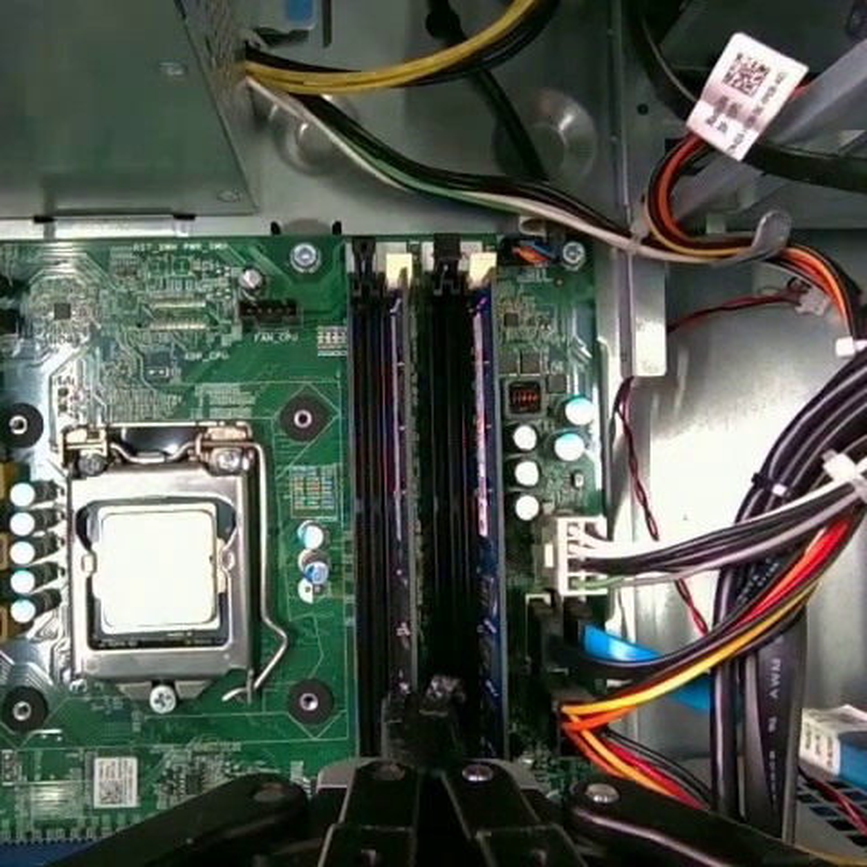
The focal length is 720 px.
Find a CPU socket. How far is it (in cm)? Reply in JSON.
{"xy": [165, 533], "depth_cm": 18.4}
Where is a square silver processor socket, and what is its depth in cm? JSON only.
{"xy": [156, 582], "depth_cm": 18.3}
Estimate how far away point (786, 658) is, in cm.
14.1
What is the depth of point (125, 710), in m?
0.187
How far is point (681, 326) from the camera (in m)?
0.210
